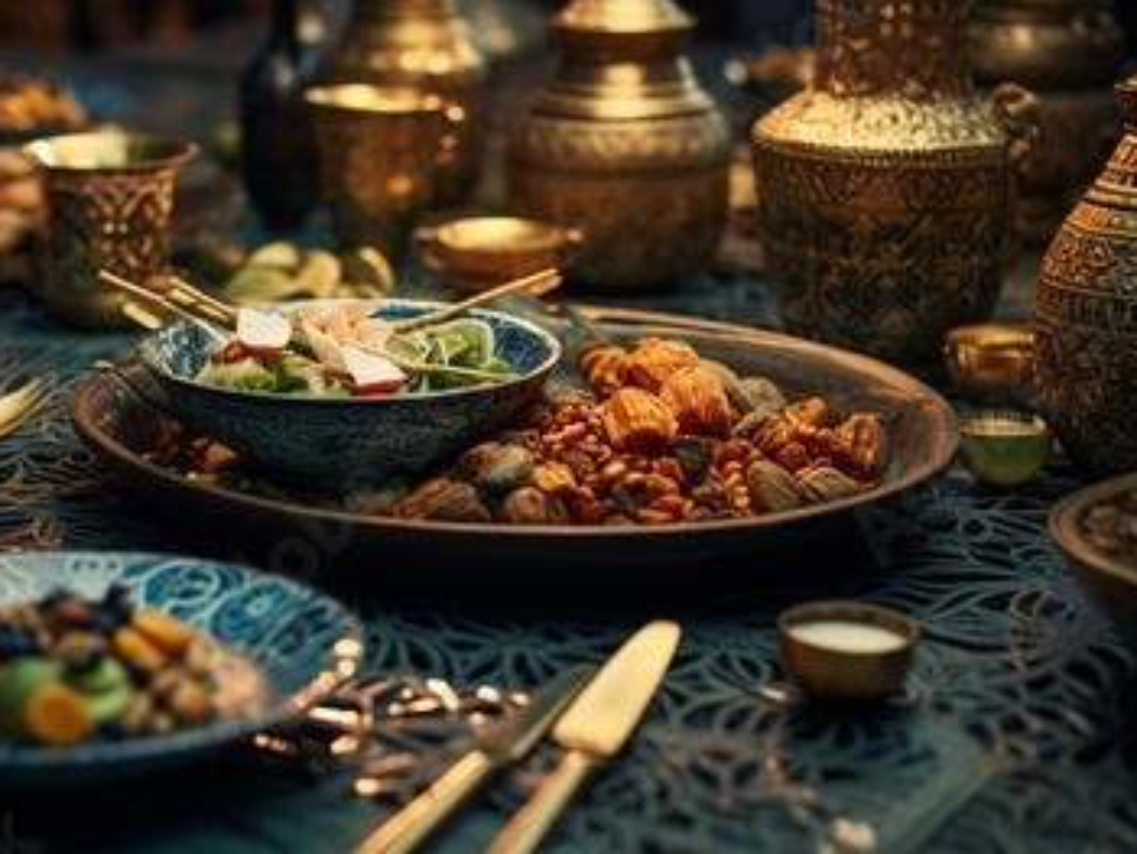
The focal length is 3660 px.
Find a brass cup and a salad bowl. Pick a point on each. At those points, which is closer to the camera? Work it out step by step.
Brass cup: pixel (102, 219), depth ≈ 184.8 cm
Salad bowl: pixel (349, 420), depth ≈ 149.6 cm
Depths: 149.6 < 184.8
Answer: salad bowl
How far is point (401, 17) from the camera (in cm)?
207.3
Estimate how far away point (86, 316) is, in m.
1.87
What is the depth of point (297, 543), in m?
1.46
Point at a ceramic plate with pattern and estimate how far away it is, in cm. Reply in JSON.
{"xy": [557, 550], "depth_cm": 141.3}
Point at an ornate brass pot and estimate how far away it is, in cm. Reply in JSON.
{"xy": [1060, 86], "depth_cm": 196.2}
